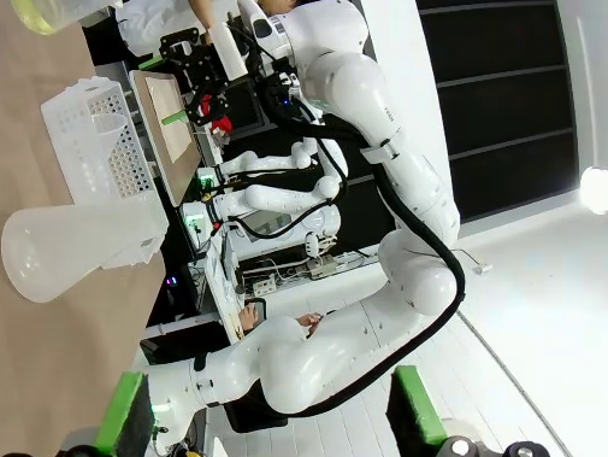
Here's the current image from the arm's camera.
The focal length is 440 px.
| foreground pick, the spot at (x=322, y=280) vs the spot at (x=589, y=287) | The spot at (x=589, y=287). |
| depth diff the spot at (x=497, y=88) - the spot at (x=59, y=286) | 4.26 m. |
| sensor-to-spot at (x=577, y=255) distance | 4.24 m. |
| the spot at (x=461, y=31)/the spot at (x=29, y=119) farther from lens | The spot at (x=461, y=31). |
